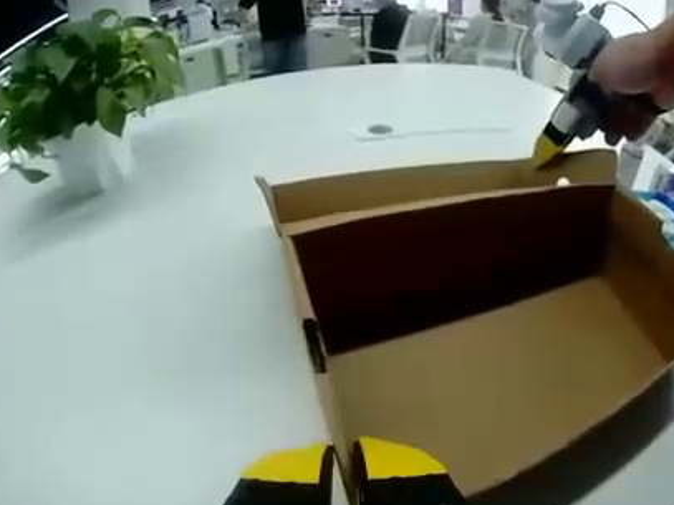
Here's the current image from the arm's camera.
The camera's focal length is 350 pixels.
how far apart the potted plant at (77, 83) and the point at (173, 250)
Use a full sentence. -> distance from the potted plant at (77, 83) to the point at (173, 250) is roughly 30.2 centimeters
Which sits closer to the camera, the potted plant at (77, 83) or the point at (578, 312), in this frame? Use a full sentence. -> Looking at the potted plant at (77, 83) and the point at (578, 312), the camera sits closer to the point at (578, 312).
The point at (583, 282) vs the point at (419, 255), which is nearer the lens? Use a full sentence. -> Of the two, the point at (583, 282) and the point at (419, 255), the one nearest the camera is the point at (419, 255).
